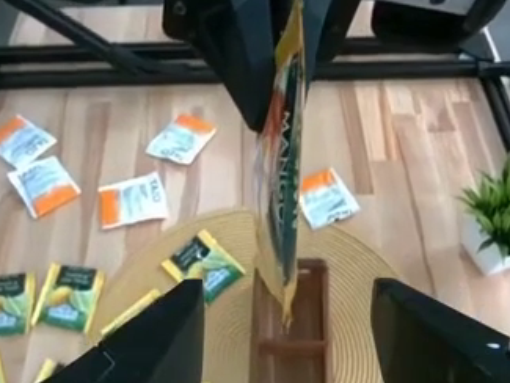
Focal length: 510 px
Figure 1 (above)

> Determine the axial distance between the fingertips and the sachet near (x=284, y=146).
~2.6 cm.
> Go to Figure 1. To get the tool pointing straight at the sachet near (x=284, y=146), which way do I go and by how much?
0.2 cm to the left; 2.9 cm up.
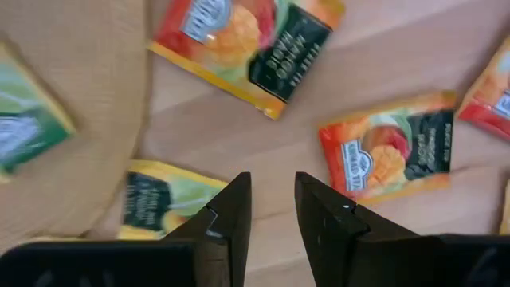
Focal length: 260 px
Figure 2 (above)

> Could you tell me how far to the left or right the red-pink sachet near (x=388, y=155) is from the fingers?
6.9 cm to the right.
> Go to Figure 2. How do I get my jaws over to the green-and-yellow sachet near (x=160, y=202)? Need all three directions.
7.0 cm to the left; 3.9 cm down; 4.6 cm forward.
